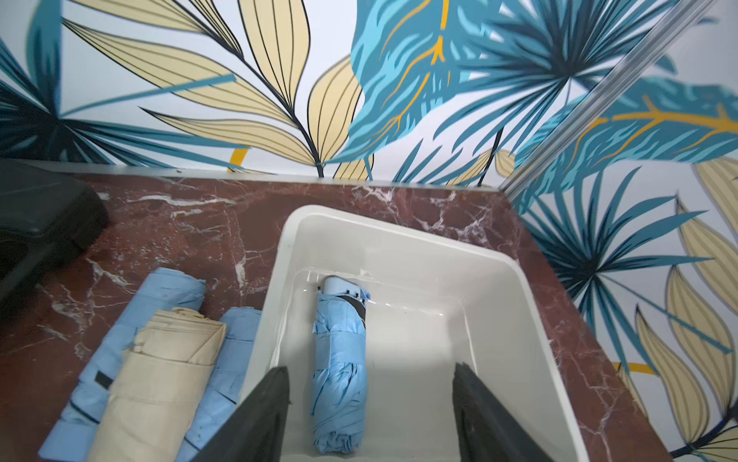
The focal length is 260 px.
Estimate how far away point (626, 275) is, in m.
0.52
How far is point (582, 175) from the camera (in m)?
0.59
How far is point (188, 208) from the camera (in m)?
0.38
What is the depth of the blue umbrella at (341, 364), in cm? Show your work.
True size: about 5.6 cm
Edge pixels: (315, 364), (365, 365)
Size in the image = sqrt((365 - 315)^2 + (365 - 364)^2) = 50 px
Depth = focal length * true size / size in the image = 260 * 5.6 / 50 = 29.1 cm
